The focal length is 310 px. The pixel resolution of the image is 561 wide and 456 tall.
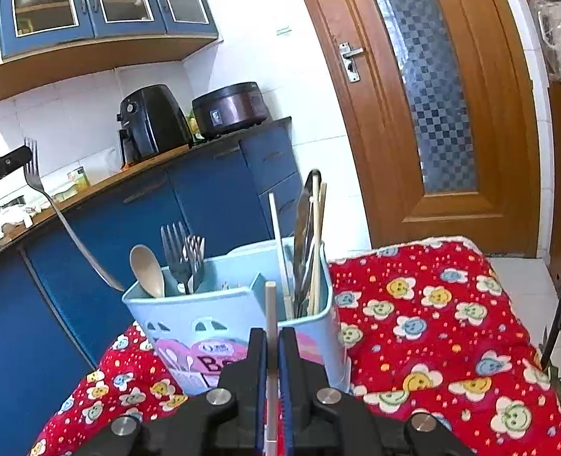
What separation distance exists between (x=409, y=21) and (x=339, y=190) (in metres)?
0.882

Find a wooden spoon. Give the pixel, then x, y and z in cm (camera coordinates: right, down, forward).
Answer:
[148, 269], at (-13.7, 4.2, 29.9)

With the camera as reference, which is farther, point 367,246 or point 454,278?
point 367,246

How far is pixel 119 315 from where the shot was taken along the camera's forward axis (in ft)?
2.233

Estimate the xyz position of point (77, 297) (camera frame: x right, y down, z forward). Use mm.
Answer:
(-470, 151, 587)

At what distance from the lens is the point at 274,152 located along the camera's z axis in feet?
4.425

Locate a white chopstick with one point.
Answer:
(270, 392)

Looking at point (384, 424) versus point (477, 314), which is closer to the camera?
point (384, 424)

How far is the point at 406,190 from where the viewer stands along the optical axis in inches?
51.38

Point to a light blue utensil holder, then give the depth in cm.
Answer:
(218,327), 23.6 cm

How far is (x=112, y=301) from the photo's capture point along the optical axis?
26.35 inches

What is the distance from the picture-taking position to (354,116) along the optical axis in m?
1.268

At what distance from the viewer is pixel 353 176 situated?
1.428 m

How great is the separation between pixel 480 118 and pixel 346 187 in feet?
2.368

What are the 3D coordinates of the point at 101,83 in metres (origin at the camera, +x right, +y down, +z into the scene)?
(-0.793, -0.680, 1.118)

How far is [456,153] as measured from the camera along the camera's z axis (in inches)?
44.57

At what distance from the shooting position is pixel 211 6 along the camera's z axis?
1.297 meters

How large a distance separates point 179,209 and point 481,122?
3.912 ft

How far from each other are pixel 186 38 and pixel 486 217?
158.2 centimetres

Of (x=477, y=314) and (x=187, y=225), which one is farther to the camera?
(x=187, y=225)

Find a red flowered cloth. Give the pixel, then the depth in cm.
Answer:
(435, 327), 29.4 cm
